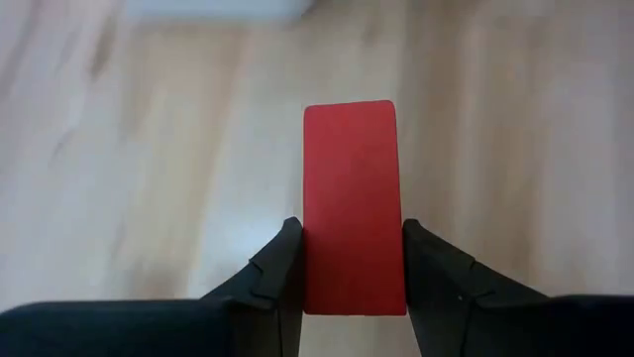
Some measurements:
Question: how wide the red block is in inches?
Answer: 1.1 in

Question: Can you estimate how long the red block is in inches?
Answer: 2.5 in

